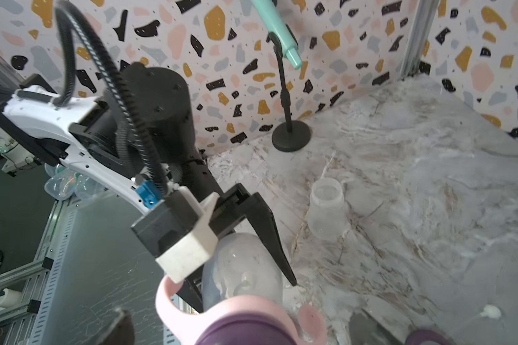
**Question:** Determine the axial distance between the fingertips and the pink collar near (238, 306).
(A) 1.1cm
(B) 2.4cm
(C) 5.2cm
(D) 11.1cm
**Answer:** (B)

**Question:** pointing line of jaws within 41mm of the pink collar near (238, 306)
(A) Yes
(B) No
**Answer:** (A)

